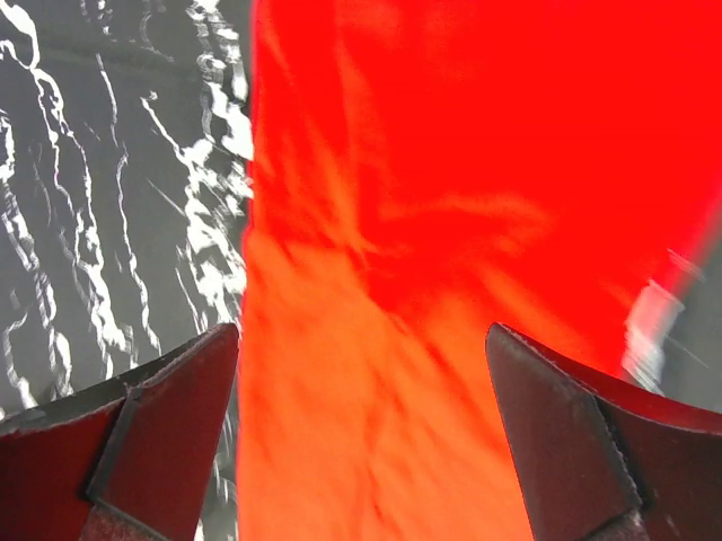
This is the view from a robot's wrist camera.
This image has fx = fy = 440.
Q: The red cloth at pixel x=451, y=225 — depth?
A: 23.8 cm
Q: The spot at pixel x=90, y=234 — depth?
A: 30.9 cm
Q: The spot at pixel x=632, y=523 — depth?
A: 7.1 cm
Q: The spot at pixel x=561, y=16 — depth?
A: 19.7 cm
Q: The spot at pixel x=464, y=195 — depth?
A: 23.2 cm
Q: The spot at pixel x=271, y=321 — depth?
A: 28.5 cm
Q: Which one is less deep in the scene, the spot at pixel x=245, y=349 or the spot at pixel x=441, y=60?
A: The spot at pixel x=441, y=60
